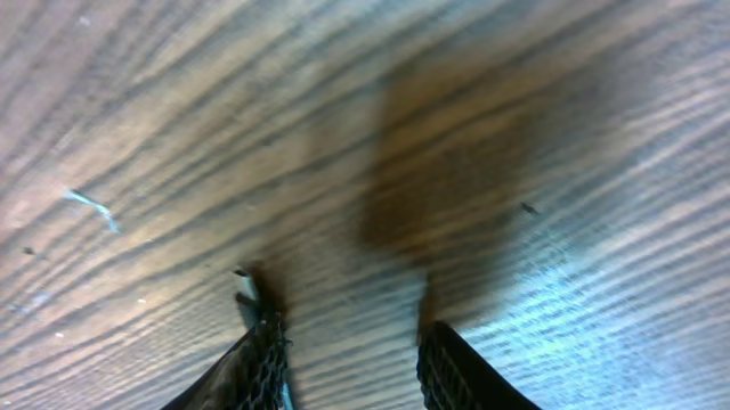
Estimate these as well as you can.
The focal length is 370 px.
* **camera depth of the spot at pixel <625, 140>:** 3 inches
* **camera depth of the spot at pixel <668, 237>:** 3 inches
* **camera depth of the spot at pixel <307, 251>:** 4 inches
